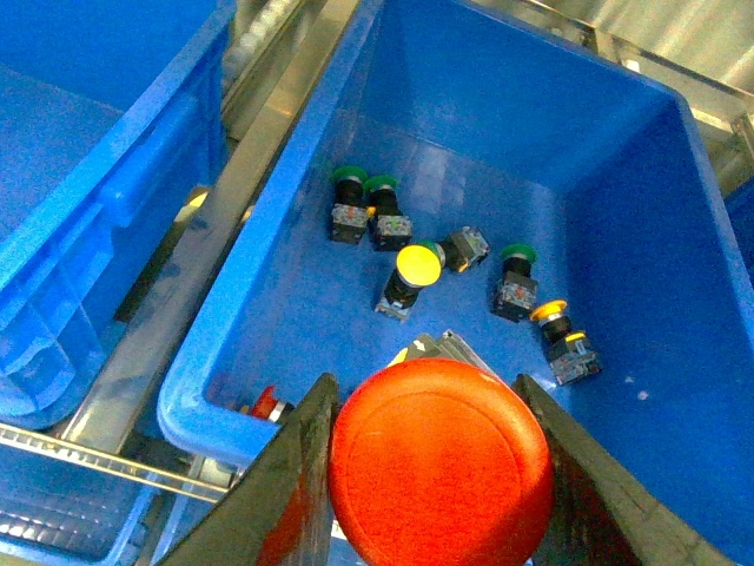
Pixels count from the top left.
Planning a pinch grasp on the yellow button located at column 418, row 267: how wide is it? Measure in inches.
1.6 inches
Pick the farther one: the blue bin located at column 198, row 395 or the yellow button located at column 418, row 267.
The yellow button
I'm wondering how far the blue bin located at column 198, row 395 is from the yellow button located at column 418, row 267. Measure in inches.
9.9 inches
